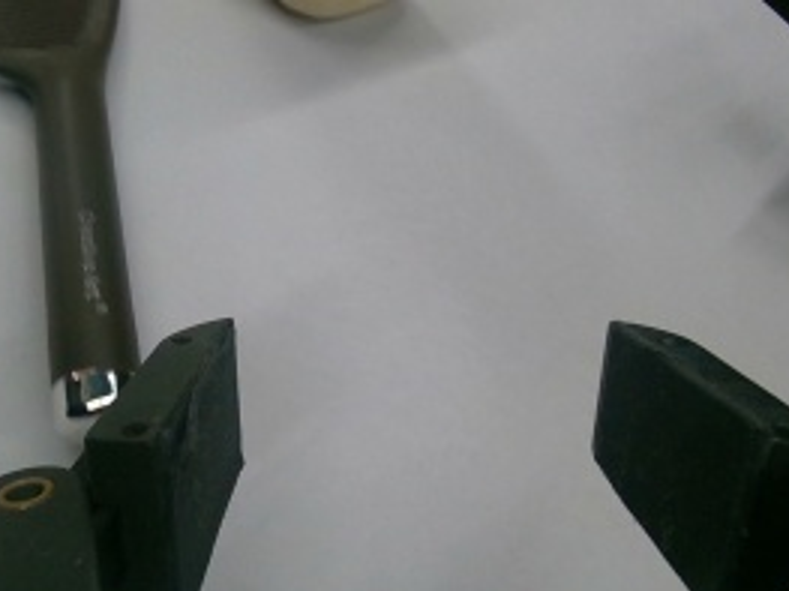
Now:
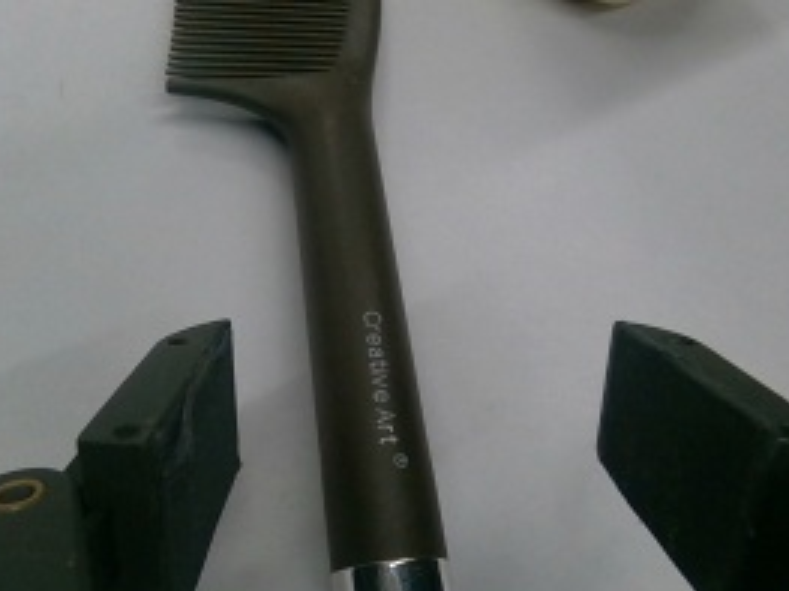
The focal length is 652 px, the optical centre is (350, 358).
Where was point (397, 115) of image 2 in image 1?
[134, 89]
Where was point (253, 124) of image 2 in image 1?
[7, 89]
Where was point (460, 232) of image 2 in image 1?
[184, 177]
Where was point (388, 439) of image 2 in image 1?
[95, 300]
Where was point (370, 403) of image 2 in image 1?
[82, 276]
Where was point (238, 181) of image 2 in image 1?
out of view
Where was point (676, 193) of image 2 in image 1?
[365, 157]
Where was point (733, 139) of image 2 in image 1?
[414, 121]
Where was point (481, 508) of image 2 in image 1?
hidden
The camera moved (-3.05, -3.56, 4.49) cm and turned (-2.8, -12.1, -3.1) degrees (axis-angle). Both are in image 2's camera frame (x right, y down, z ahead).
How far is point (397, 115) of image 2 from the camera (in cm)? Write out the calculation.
Same point in image 1: (134, 89)
Lens distortion: small
Without the rotation = (134, 89) rotated by (2.8, 12.1, 3.1) degrees = (291, 56)
Disparity in x = 291 - 397 = -106 px
Pixels from centre = 291 - 350 = -59 px
Depth = (focal length × move right - pixels from centre × move ahead) / disparity = (652 × (-3.05) - (-59) × 4.49) / (-106) = (-1988.6 - (-264.91)) / (-106) = -1723.69 / (-106) = 16.3 cm
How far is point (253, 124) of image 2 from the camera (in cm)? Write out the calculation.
Same point in image 1: (7, 89)
Lens distortion: small
Without the rotation = (7, 89) rotated by (2.8, 12.1, 3.1) degrees = (177, 61)
Disparity in x = 177 - 253 = -76 px
Pixels from centre = 177 - 350 = -173 px
Depth = (focal length × move right - pixels from centre × move ahead) / disparity = (652 × (-3.05) - (-173) × 4.49) / (-76) = (-1988.6 - (-776.77)) / (-76) = -1211.83 / (-76) = 15.9 cm
